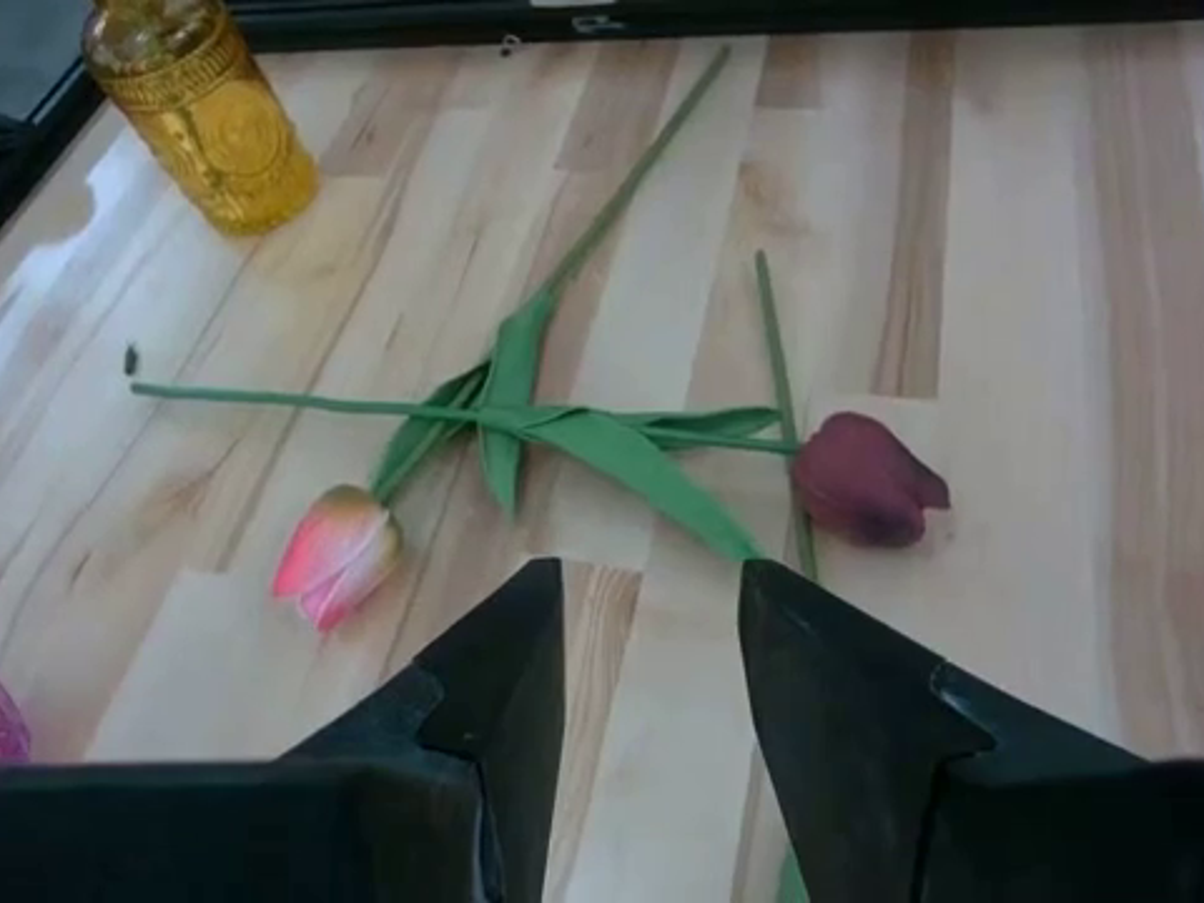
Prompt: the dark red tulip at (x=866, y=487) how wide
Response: A grasp on the dark red tulip at (x=866, y=487) requires a jaw opening of about 4.4cm.

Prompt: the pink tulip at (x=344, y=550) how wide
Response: A grasp on the pink tulip at (x=344, y=550) requires a jaw opening of about 4.1cm.

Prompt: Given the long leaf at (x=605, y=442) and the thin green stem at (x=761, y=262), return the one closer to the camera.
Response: Measured from the camera, the closer of the long leaf at (x=605, y=442) and the thin green stem at (x=761, y=262) is the long leaf.

